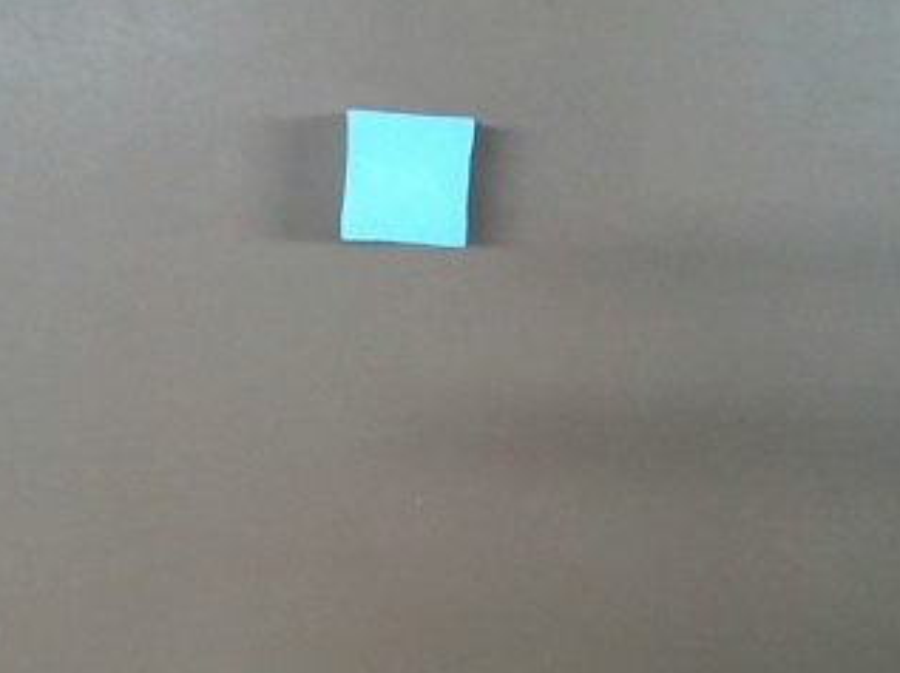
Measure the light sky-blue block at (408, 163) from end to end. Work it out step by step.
True size ≈ 5.9 cm
Endpoints: (404, 243), (412, 116)
Size in the image = √((412 - 404)² + (243 - 116)²) = 127 px
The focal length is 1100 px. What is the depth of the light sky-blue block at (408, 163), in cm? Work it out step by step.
Depth = focal length × true size / size in the image = 1100 × 5.9 / 127 = 51.1 cm
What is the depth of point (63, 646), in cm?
62.8
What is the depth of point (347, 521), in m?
0.61
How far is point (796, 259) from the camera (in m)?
0.58
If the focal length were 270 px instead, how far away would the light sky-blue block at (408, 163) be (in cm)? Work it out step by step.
Depth = focal length × true size / size in the image = 270 × 5.9 / 127 = 12.5 cm
